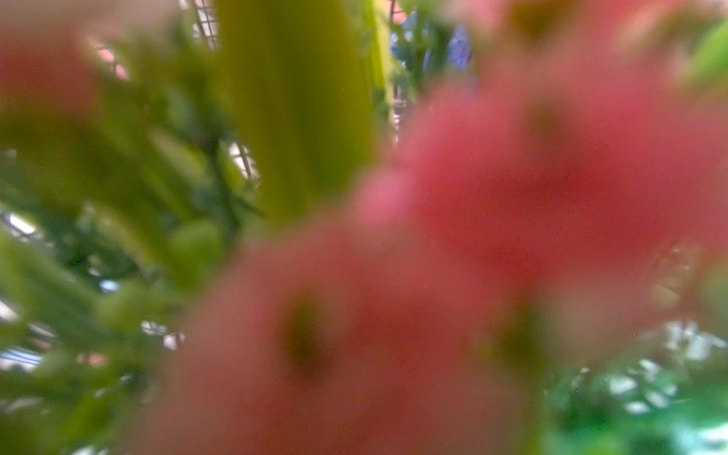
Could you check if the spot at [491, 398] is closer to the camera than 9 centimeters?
Yes

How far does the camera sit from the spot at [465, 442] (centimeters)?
4.4 centimeters

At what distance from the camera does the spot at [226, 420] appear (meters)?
0.053 meters

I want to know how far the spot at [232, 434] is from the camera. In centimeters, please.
5.3 centimeters

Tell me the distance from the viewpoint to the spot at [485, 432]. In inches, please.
1.8 inches

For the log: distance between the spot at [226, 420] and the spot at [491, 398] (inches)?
1.7 inches

